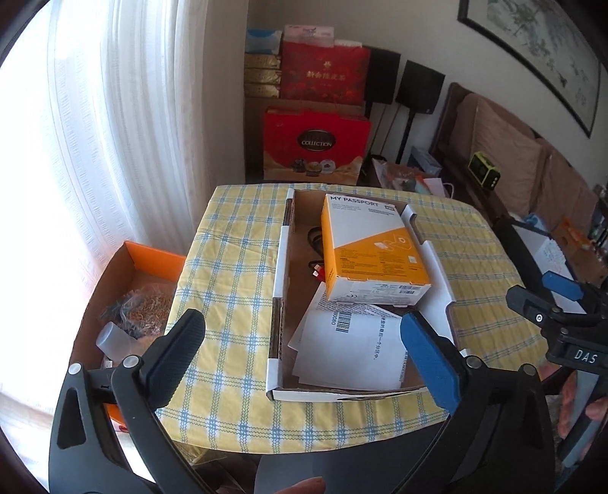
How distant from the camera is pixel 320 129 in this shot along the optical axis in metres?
0.634

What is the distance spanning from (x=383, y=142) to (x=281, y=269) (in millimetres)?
1102

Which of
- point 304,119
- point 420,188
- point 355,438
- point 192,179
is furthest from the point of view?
point 420,188

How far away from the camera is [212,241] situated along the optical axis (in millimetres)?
311

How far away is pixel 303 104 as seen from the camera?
649mm

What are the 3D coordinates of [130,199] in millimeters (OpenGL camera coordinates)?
(-330, 88, -357)

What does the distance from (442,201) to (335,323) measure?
0.396 meters

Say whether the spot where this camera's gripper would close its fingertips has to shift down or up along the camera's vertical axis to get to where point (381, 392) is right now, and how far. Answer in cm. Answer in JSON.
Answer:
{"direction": "down", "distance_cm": 7.5}

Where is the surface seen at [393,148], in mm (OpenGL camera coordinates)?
(474, 502, -1076)

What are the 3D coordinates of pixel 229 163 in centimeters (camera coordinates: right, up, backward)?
(-18.1, 20.5, -54.2)

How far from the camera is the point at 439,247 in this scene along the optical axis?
35.0cm

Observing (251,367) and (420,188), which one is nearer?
(251,367)

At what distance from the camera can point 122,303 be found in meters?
0.334

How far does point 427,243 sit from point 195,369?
11.69 inches

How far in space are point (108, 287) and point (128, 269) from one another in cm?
6.6

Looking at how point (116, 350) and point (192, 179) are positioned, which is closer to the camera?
point (116, 350)

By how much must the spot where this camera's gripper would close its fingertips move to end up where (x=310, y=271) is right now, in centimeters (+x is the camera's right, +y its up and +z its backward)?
(1.1, 0.3, -15.9)

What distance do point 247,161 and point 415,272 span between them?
2.376 ft

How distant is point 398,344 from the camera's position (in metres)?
0.197

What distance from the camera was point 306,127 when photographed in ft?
2.052

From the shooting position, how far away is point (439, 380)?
61 millimetres

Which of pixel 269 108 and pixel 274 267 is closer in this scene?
pixel 274 267

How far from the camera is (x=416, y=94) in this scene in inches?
29.61

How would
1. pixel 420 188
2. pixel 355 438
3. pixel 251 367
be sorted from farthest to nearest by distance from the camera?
pixel 420 188 → pixel 251 367 → pixel 355 438

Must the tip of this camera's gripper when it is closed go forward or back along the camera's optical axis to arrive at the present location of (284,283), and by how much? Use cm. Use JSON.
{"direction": "forward", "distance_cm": 7.8}

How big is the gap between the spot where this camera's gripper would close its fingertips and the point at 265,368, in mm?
118

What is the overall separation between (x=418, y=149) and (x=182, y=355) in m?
1.290
